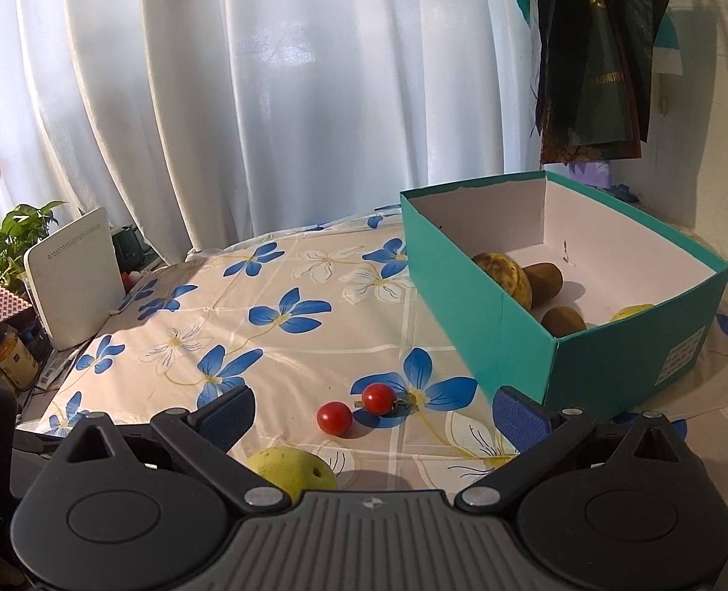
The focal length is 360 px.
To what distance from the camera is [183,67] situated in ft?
1.682

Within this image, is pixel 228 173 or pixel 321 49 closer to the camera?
pixel 321 49

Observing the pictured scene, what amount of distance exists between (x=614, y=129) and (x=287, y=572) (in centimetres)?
50.5

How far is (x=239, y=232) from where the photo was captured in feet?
2.371

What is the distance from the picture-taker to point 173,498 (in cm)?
5.0

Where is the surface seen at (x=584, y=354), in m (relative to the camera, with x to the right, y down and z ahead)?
(0.119, 0.031, 0.173)

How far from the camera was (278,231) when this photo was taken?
0.702m

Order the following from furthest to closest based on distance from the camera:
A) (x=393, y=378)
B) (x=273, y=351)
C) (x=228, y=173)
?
(x=228, y=173) → (x=273, y=351) → (x=393, y=378)

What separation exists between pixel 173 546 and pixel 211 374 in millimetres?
354

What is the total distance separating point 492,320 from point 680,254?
0.674 feet

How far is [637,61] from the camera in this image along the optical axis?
294 mm

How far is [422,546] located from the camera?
0.044 m

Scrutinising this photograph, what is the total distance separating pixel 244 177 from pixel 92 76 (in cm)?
39.8

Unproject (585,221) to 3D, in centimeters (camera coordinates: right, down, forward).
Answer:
(26.2, -8.9, 37.5)

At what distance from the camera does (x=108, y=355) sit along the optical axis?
16.84 inches

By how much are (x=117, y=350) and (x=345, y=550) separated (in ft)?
1.727

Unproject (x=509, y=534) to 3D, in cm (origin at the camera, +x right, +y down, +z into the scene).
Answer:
(2.2, 3.7, 4.5)

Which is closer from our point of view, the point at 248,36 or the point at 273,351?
the point at 273,351

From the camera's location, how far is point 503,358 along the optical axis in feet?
0.758

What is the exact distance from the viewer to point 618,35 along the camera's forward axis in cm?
28.8

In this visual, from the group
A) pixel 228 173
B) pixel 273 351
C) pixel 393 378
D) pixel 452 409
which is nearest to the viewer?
pixel 452 409

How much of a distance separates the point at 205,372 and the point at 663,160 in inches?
30.48

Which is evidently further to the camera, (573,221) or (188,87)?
(188,87)
